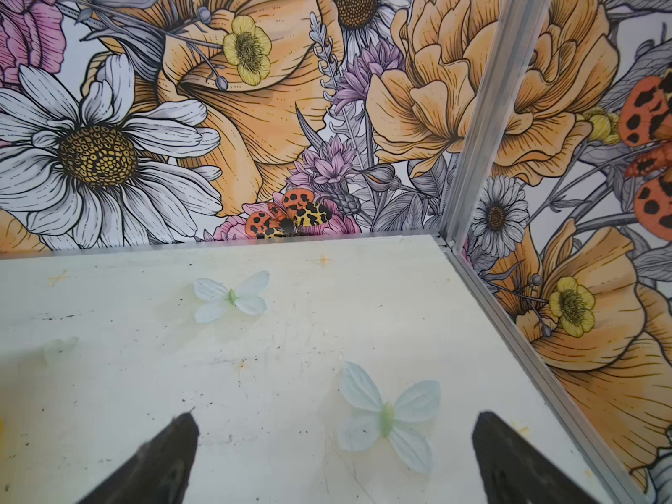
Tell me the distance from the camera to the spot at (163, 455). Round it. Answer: 3 inches
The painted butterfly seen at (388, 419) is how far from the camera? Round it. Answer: 10 inches
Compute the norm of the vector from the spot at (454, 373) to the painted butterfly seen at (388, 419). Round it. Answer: 4 inches
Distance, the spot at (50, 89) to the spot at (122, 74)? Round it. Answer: 4 inches
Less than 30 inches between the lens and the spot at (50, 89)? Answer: yes
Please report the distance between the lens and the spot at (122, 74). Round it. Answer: 14 inches
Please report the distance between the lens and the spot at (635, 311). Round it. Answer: 11 inches
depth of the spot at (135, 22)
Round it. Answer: 13 inches
